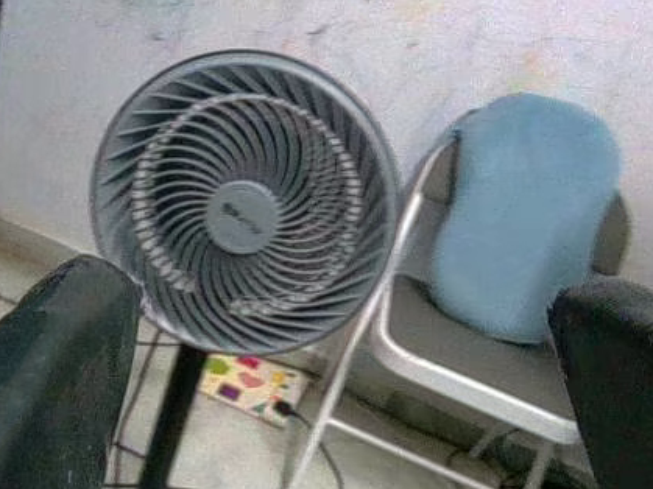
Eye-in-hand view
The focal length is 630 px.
Which object has the greater depth, the surface at (557, 94) or the surface at (95, 226)?

the surface at (557, 94)

What is the distance between the camera and the surface at (472, 165)? No need to be exact.

about 1131mm

From this vantage point, how far off is the surface at (190, 10)? No need to be exact.

about 1212mm

So how far away from us is the surface at (463, 125) in this picture? No need to be exact.

about 1175mm

What is the Euclidean distance between the surface at (247, 36) and the surface at (190, 10)? No need to be exact.

about 119mm

how far away is the surface at (247, 36) from the camera in this shot
No need to be exact.

about 1216mm

distance from the surface at (463, 125) to the surface at (472, 165)? No need to be exact.

about 91mm

